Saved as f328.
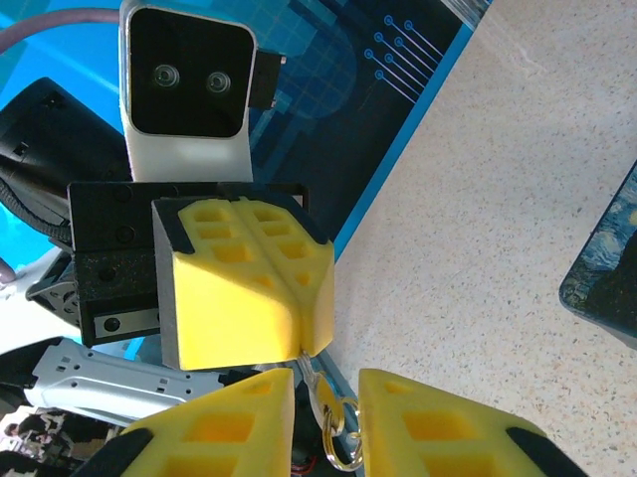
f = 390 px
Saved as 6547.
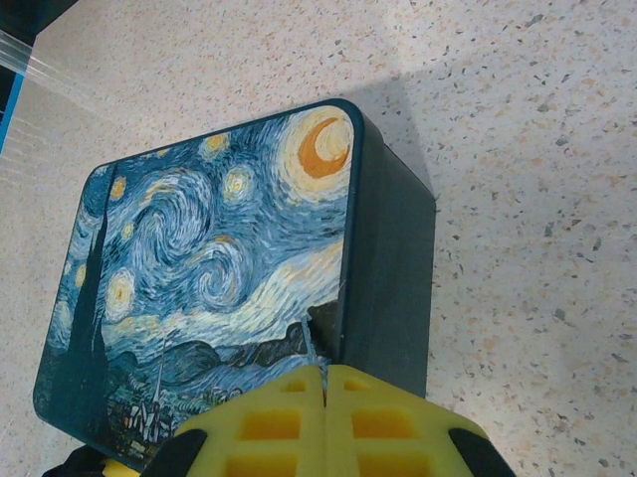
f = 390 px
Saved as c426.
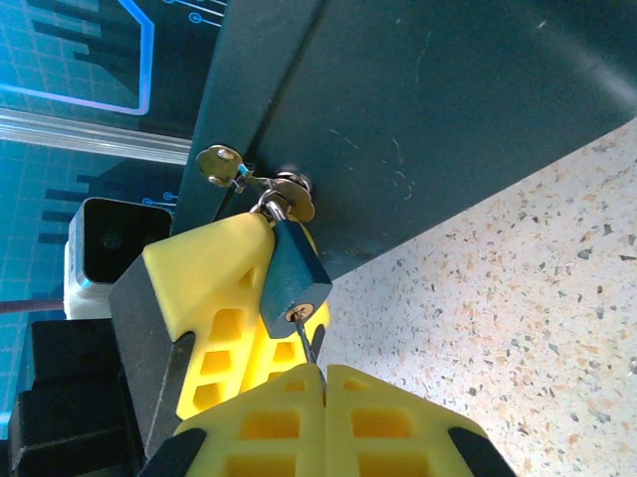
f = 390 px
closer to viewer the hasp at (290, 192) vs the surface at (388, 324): The hasp at (290, 192)
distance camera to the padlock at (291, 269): 10 centimeters
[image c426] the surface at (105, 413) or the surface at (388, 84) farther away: The surface at (105, 413)
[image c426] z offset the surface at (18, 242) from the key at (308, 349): 56 centimeters
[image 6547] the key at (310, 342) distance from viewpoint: 11 centimeters
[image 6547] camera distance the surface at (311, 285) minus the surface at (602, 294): -2 centimeters
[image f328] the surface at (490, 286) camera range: 40 centimeters
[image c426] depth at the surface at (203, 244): 11 centimeters
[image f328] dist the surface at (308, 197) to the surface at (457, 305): 30 centimeters
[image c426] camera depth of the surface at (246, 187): 12 centimeters
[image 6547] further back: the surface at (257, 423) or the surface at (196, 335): The surface at (196, 335)
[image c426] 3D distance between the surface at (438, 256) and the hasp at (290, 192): 9 centimeters
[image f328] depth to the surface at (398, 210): 63 centimeters
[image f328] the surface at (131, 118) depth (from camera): 14 centimeters
